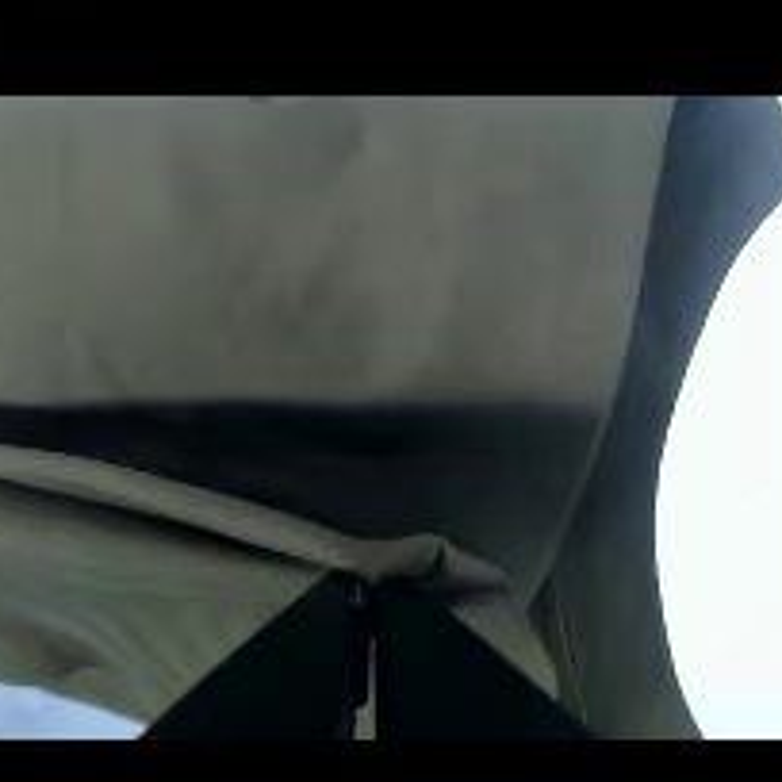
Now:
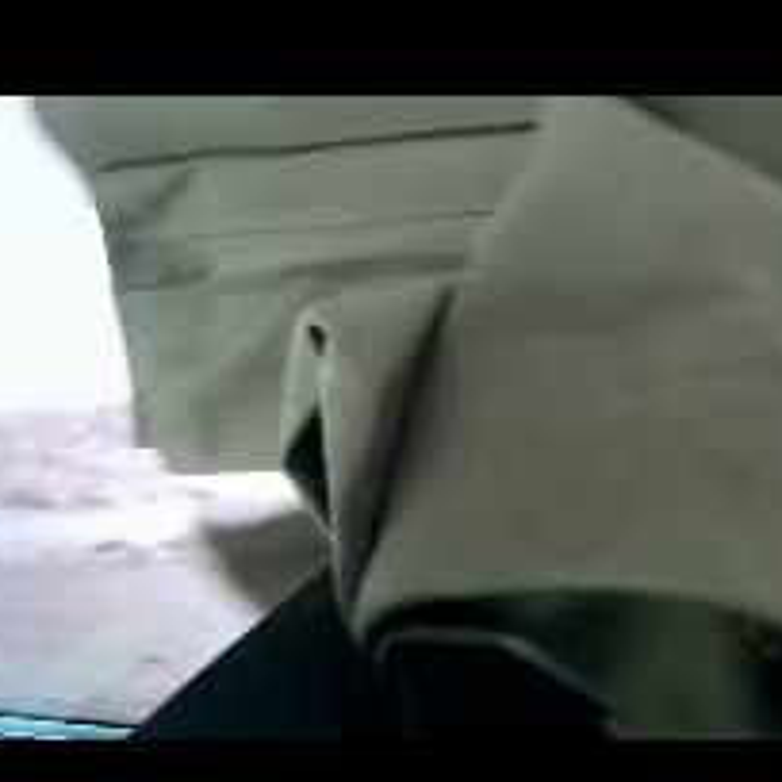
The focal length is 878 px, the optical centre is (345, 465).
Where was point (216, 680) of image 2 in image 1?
on the gripper
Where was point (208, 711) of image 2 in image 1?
on the gripper
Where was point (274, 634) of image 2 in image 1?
on the gripper
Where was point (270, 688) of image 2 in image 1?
on the gripper
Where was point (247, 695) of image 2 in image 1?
on the gripper
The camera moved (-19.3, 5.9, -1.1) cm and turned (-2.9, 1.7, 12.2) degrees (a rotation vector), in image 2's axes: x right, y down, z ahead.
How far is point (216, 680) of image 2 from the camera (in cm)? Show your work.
In image 1: it moves with the camera, so can't triangulate
Depth by eye ≈ 11.4 cm
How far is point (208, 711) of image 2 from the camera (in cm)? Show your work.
In image 1: it moves with the camera, so can't triangulate
Depth by eye ≈ 10.5 cm
